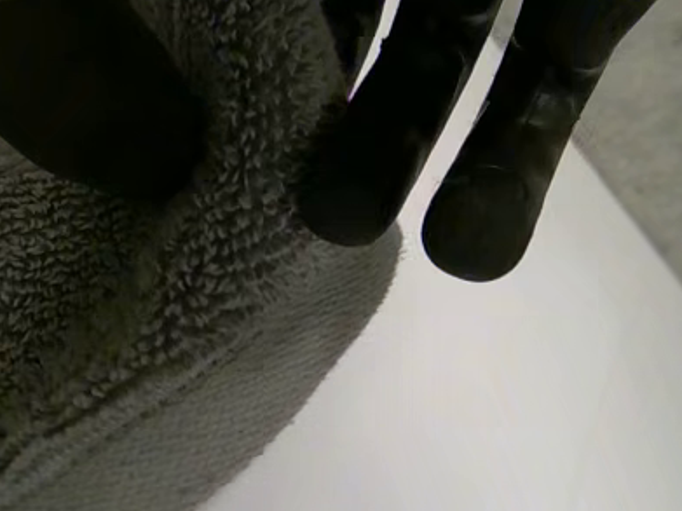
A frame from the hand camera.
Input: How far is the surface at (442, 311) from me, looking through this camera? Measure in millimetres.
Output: 294 mm
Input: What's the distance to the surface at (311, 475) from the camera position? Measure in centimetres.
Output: 19.7 cm
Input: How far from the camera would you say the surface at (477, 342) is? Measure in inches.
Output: 12.0 in
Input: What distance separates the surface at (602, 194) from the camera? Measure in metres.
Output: 0.583 m
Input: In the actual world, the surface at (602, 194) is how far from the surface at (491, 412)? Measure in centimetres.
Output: 35.2 cm
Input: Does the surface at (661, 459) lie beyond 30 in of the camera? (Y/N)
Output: N
